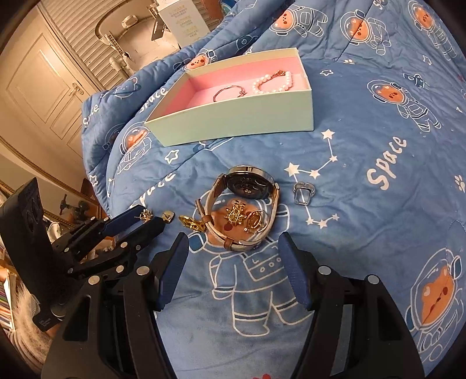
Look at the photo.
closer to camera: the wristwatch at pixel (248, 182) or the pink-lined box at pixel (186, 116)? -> wristwatch
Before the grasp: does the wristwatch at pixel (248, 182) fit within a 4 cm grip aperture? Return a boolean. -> False
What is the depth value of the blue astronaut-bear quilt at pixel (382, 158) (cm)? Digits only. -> 11.8
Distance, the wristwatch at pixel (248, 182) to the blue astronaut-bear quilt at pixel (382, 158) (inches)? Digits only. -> 5.0
